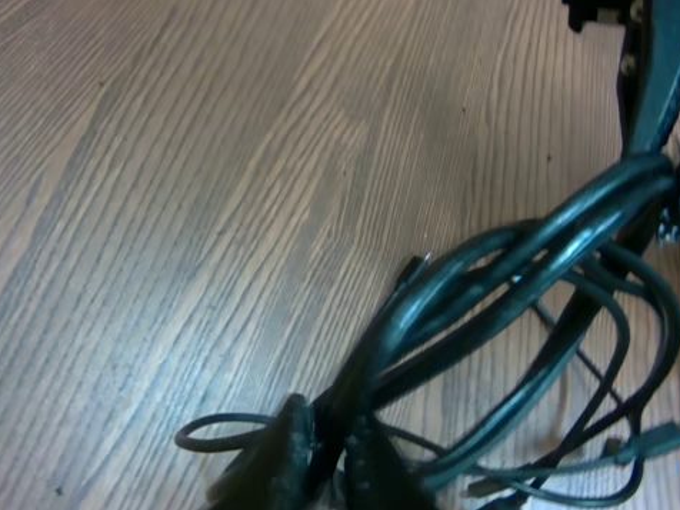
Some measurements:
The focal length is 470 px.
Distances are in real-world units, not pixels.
* **est. distance pixel x=70, y=220 to pixel x=96, y=442:** 138 mm
* **pixel x=269, y=43 depth (from camera):** 393 mm
* **pixel x=70, y=220 depth value:** 294 mm
* **pixel x=77, y=257 → pixel x=269, y=43 length:** 235 mm
